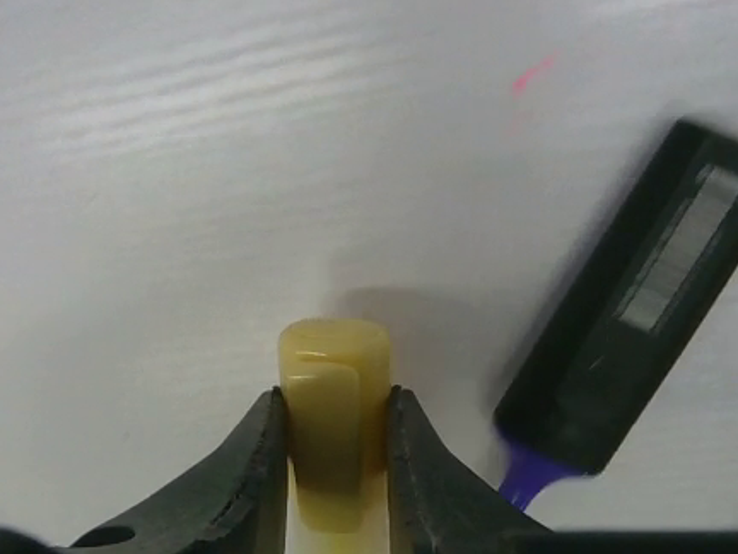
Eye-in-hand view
Estimate the camera's range to the point at (x=322, y=536). Give it in centimeters. No need to be exact.
15 cm

What's the distance from my viewpoint to the point at (x=356, y=4), in centimeters? No need to be exact.
14 cm

What distance is the point at (x=595, y=445) from the camera at, in centimeters? No need to be exact.
14 cm

Need to know how much deeper the point at (x=86, y=264) is than the point at (x=634, y=113). Give it in centimeters. No need to be exact.
3 cm

How far do you reckon the point at (x=730, y=96) is from the point at (x=356, y=4), in centimeters? No need to be exact.
7 cm

Tell me the distance from the camera to the point at (x=344, y=171). Give it in centimeters. No need to be exact.
15 cm

How far away does the point at (x=730, y=96) sit from the point where this was shot, in centimeters? No need to be exact.
13 cm

